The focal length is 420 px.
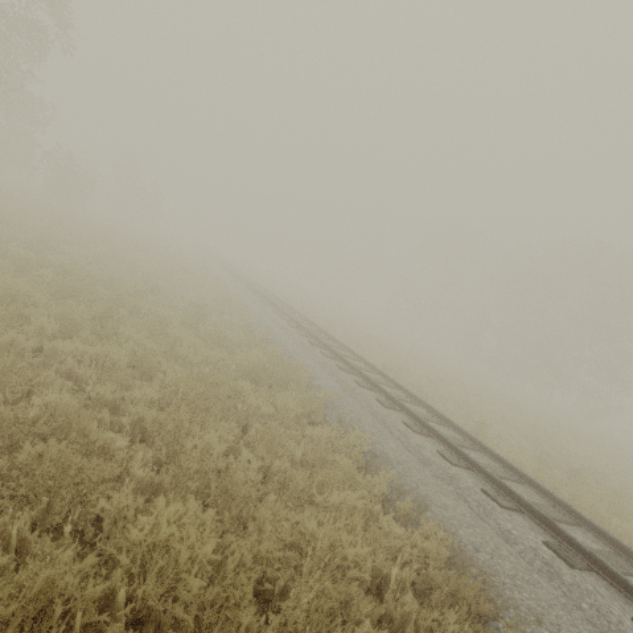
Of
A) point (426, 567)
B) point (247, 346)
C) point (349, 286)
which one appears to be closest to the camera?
point (426, 567)

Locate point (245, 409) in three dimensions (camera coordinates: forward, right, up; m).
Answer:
(7.08, -1.20, -1.53)

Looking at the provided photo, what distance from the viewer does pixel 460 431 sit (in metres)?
10.6

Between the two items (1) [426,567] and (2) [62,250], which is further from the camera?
(2) [62,250]

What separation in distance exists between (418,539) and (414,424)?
4.34 m

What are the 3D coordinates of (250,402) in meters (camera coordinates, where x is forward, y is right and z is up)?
(7.36, -1.15, -1.48)

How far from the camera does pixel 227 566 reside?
11.0 ft

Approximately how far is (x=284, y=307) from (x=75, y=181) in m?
20.1

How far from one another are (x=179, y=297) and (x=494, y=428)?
12.4m

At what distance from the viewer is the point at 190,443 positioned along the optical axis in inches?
180

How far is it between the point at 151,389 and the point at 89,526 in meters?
2.50

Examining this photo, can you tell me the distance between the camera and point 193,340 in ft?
31.8

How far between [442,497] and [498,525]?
85 cm

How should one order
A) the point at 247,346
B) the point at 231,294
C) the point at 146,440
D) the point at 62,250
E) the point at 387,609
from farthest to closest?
the point at 231,294 → the point at 62,250 → the point at 247,346 → the point at 146,440 → the point at 387,609

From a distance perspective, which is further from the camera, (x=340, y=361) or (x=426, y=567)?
(x=340, y=361)

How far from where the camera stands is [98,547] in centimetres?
355

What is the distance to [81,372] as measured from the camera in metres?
6.09

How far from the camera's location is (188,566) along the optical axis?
124 inches

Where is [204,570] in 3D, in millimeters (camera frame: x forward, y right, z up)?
(3481, -912, -2047)

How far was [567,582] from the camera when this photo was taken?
5.53 metres

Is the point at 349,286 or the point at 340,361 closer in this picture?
the point at 340,361
